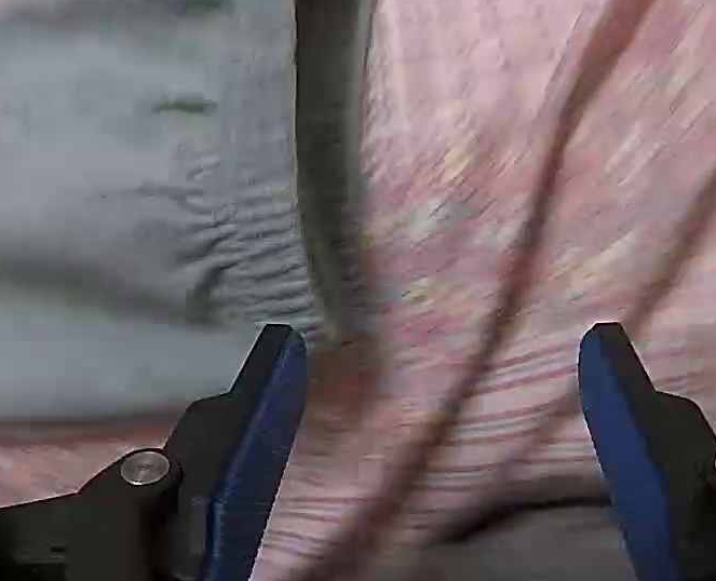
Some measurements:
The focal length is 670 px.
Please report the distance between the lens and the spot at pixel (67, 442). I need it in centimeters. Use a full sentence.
The distance from the camera to the spot at pixel (67, 442) is 23.9 centimeters.

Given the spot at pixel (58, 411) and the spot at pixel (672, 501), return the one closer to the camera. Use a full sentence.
Between the spot at pixel (58, 411) and the spot at pixel (672, 501), the one more in the foreground is the spot at pixel (672, 501).

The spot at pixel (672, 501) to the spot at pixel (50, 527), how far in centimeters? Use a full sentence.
The actual distance between the spot at pixel (672, 501) and the spot at pixel (50, 527) is close to 8.0 centimeters.

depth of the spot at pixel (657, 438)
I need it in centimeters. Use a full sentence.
The distance between the lens and the spot at pixel (657, 438) is 8.5 centimeters.

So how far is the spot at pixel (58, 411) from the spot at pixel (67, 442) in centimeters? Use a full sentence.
The Euclidean distance from the spot at pixel (58, 411) to the spot at pixel (67, 442) measures 2.5 centimeters.

